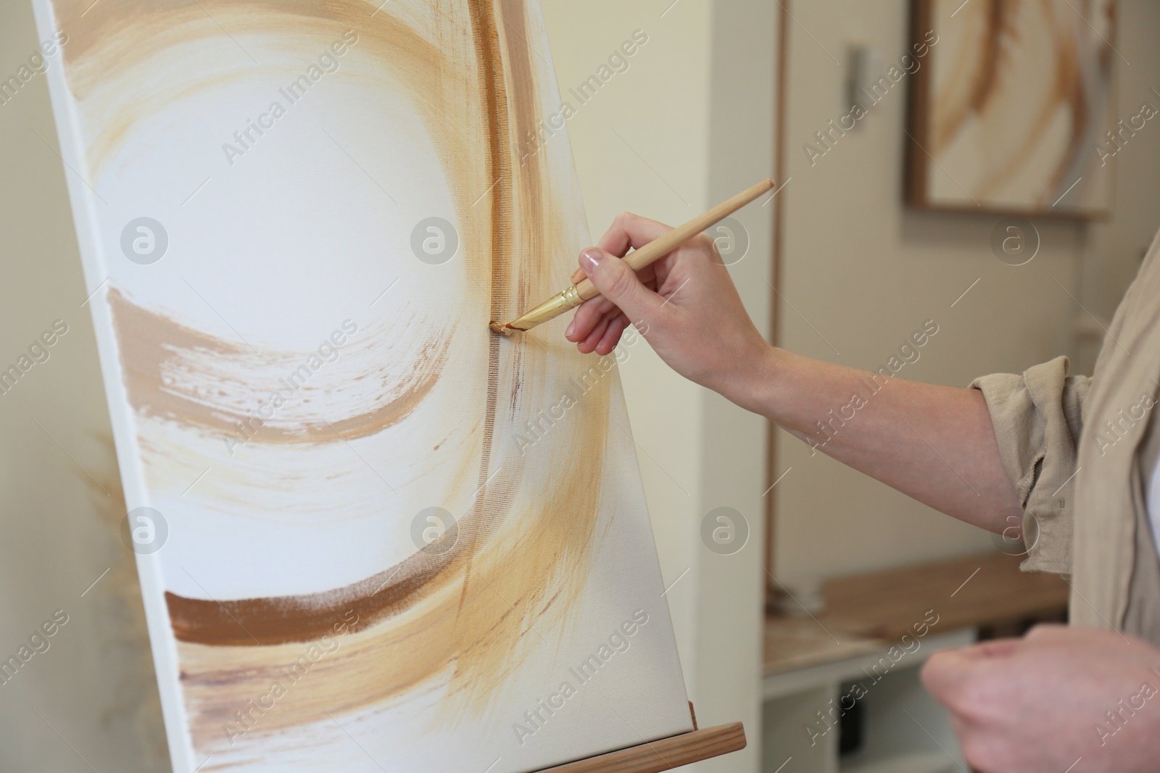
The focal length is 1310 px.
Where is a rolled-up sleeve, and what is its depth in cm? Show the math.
Position in the image: (1041, 452)
Endpoints: (1032, 369), (1055, 573)
Apparent size = √((1055 - 1032)² + (573 - 369)²) = 205 px
Actual size ≈ 13.2 cm
Depth = focal length × actual size / apparent size = 1310 × 13.2 / 205 = 84.4 cm
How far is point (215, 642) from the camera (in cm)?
70.9
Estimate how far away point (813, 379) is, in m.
0.886
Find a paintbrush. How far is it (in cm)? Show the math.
Position in the image: (634, 261)
Endpoints: (502, 332), (773, 182)
Apparent size = √((773 - 502)² + (332 - 182)²) = 310 px
Actual size ≈ 19.5 cm
Depth = focal length × actual size / apparent size = 1310 × 19.5 / 310 = 82.4 cm
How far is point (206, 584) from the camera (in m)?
0.714
